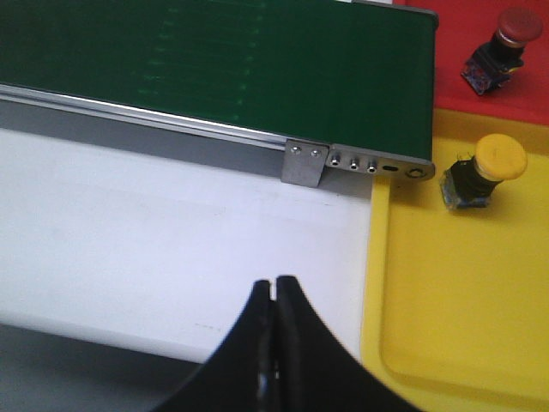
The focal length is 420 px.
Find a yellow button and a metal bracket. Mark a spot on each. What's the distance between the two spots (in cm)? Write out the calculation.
Yellow button: pixel (500, 156), depth ≈ 31.1 cm
Metal bracket: pixel (305, 158), depth ≈ 33.4 cm
Difference in the image plane ≈ 14.0 cm
Depth difference = 33.4 - 31.1 = 2.3 cm
Distance = √(difference in the image plane² + depth difference²) = √(14.0² + 2.3²) = 14.2 cm
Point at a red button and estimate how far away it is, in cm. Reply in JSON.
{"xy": [519, 23], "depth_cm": 36.3}
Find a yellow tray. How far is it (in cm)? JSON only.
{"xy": [456, 324], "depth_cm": 33.1}
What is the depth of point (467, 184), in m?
0.342
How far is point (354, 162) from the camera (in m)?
0.322
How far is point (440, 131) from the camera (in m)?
0.401
